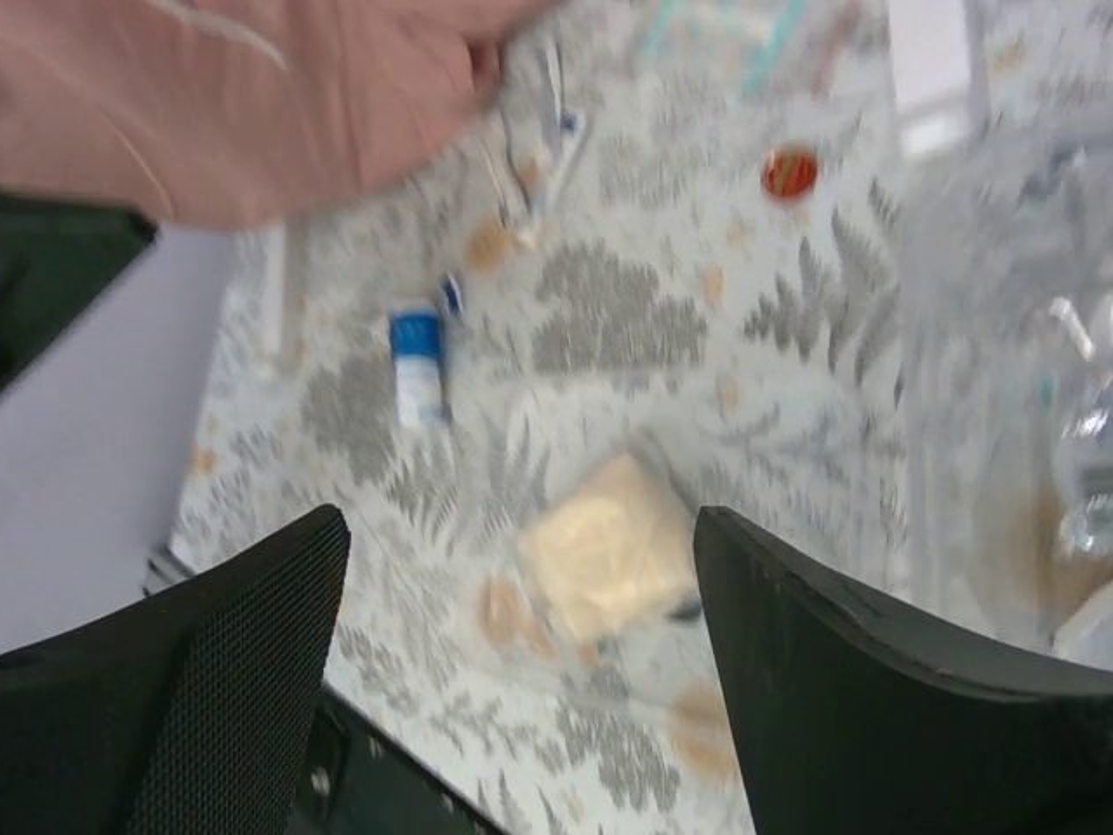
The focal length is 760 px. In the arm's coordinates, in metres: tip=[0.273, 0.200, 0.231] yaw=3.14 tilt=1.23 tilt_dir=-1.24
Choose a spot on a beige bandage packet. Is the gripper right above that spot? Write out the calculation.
Beige bandage packet: at (607, 547)
Going straight down, the gripper lands at: (895, 555)
Offset right in the picture ≈ -0.120 m
Offset up in the picture ≈ 0.009 m
Picture right, in the arm's axes = (cos(yaw), sin(yaw)) = (cos(3.14), sin(3.14)) = (-1.000, 0.002)
Picture up, in the arm's axes = (-sin(yaw), cos(yaw)) = (-0.002, -1.000)
Move = offset right × picture right + offset up × picture up = -0.120 × (-1.000, 0.002) + 0.009 × (-0.002, -1.000) = (0.120, -0.009) m
Target = tip + move = (0.273, 0.200) + (0.120, -0.009) = (0.393, 0.191) m
Distance to move = √(0.120² + (-0.009)²) = 0.120 m
Lined up (within 0.02 m)? 0.120 ≥ 0.02, so no
